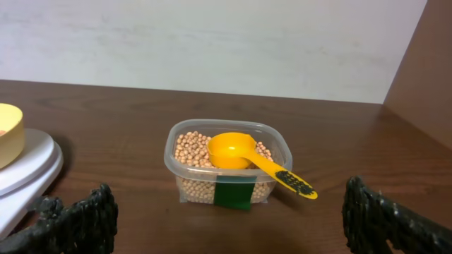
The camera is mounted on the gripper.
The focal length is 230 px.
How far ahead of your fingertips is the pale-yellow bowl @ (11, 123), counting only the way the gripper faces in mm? I'd say 188 mm.
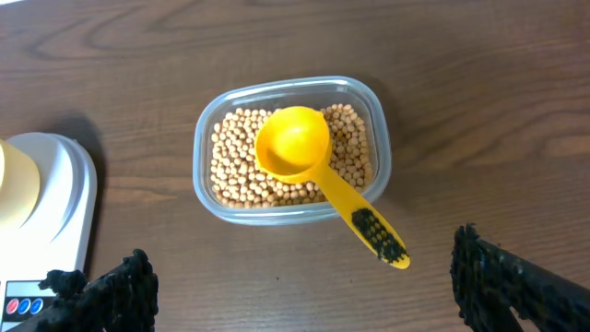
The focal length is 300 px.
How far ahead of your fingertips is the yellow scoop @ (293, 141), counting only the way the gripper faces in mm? I'd say 181 mm.
